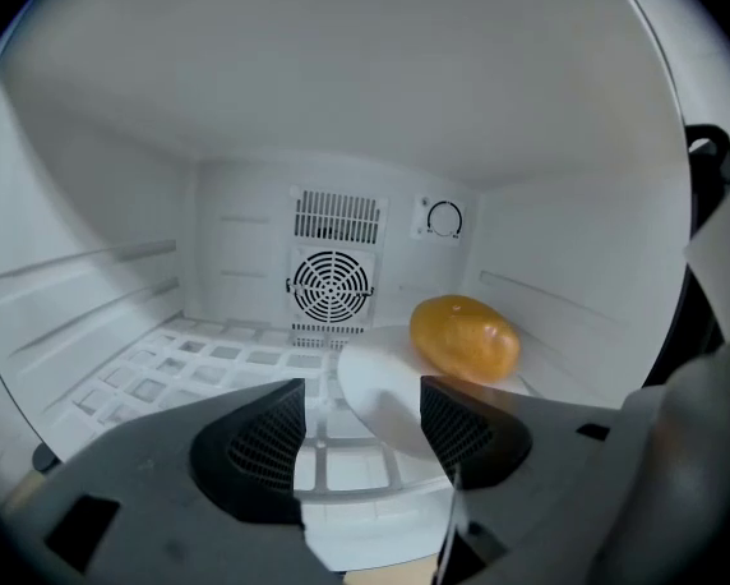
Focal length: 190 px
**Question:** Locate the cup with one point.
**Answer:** I can't find the cup in this picture.

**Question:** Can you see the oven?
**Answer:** No

**Question:** How far is the white plate at (379, 399) from me, looking through this camera?
**Answer:** Roughly 11.6 cm.

